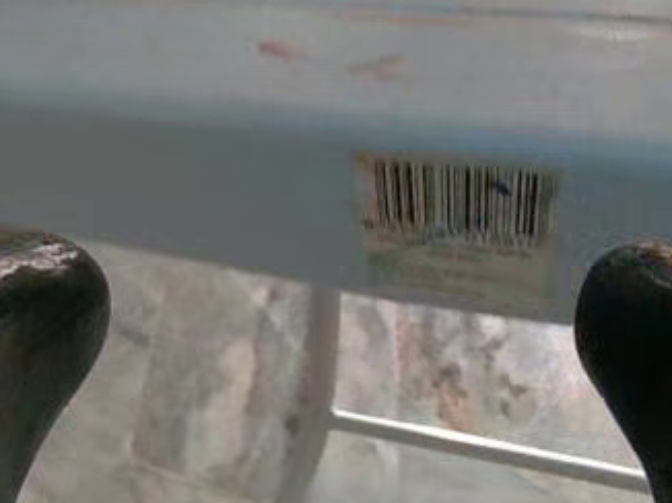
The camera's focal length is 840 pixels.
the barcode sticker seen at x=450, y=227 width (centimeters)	3.1
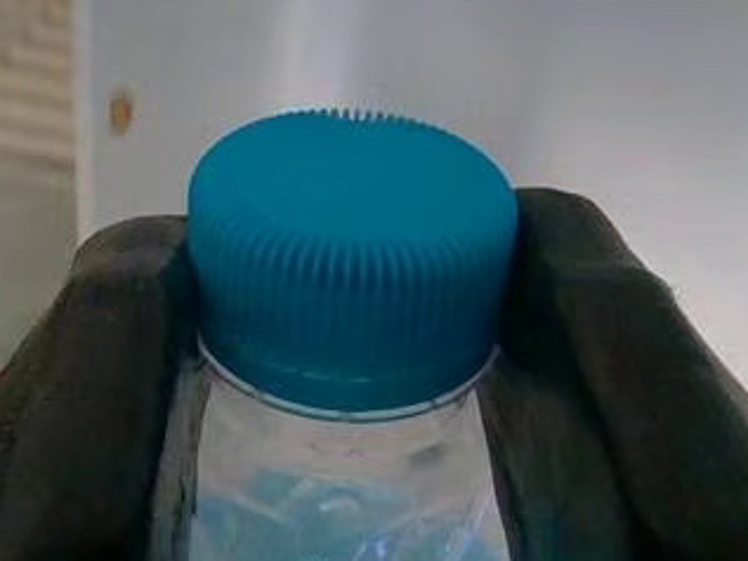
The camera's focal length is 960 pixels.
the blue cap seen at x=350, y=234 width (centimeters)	2.7
